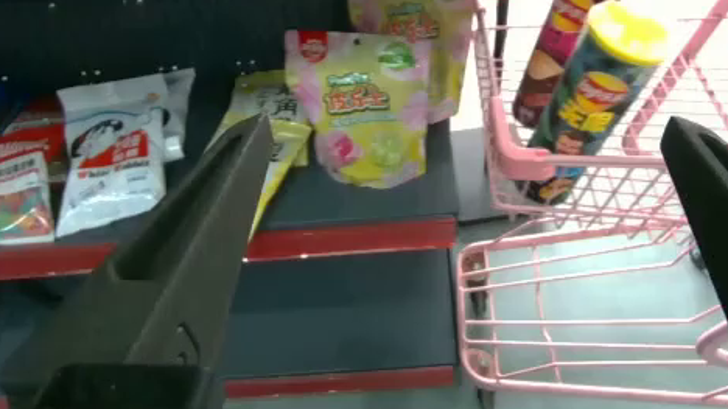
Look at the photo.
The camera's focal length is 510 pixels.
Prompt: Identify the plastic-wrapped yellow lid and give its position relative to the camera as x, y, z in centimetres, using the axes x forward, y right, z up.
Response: [40.2, 16.2, 9.1]

